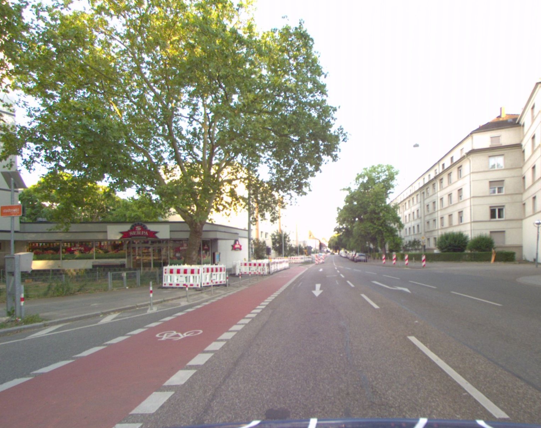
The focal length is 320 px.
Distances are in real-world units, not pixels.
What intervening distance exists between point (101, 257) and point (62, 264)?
2.75 m

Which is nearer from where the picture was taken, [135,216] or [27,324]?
[27,324]

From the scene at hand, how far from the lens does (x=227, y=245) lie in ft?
105

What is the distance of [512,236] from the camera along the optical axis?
3432 cm

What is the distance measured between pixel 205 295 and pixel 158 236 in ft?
38.5

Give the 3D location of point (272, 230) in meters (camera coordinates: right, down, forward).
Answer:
(1.09, 3.58, 69.90)

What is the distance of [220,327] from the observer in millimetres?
7628

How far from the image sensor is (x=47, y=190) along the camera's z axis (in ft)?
66.1

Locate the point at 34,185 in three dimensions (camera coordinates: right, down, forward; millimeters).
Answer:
(-37397, -4091, 59604)

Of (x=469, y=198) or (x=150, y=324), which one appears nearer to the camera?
(x=150, y=324)

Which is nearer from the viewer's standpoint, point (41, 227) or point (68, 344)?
point (68, 344)

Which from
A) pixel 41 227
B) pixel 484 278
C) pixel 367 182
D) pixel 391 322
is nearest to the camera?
pixel 391 322

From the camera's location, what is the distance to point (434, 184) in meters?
52.7

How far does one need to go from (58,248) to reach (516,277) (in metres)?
32.0

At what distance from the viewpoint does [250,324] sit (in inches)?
309

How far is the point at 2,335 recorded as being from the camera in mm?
8008

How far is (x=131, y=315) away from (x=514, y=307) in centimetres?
1147

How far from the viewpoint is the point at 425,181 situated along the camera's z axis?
59.5 m

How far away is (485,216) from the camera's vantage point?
3603 centimetres

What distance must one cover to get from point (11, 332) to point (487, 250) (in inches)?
1437

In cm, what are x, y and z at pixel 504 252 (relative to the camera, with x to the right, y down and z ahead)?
(2249, 356, 2807)

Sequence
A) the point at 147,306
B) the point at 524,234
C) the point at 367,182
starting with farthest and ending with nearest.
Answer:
the point at 367,182, the point at 524,234, the point at 147,306

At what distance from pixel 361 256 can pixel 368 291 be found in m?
39.2
